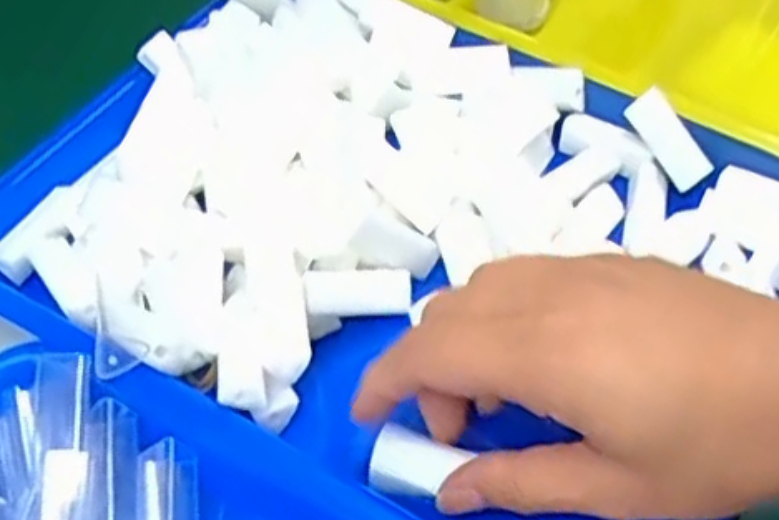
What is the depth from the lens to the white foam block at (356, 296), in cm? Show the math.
Edges: (303, 293), (411, 291)
Real span across the line of sight ≈ 4.5 cm
Span in pixels = sqrt((411 - 303)^2 + (293 - 291)^2) = 108 px
Focal length ≈ 950 px
Distance from the camera = focal length * real span / span in pixels = 950 * 4.5 / 108 = 39.6 cm
